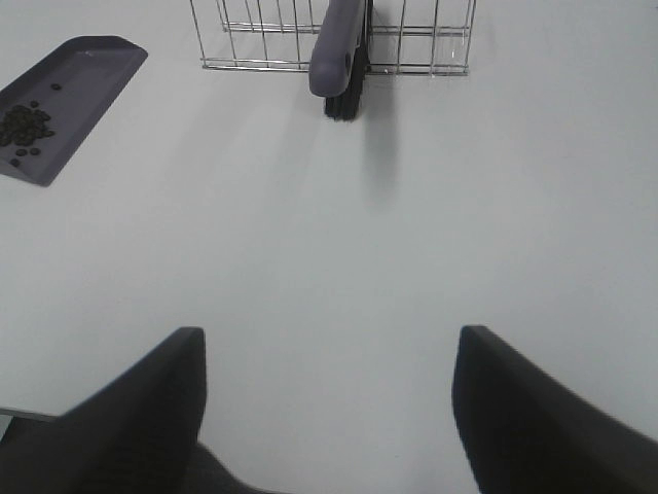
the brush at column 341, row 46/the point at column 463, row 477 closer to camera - the point at column 463, row 477
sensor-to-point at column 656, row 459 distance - 0.069 m
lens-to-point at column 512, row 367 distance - 0.096 m
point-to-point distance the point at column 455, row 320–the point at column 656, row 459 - 0.319 m
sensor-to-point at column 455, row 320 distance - 0.381 m
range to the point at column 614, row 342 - 0.366 m
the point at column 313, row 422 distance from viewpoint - 0.341 m
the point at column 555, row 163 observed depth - 0.475 m
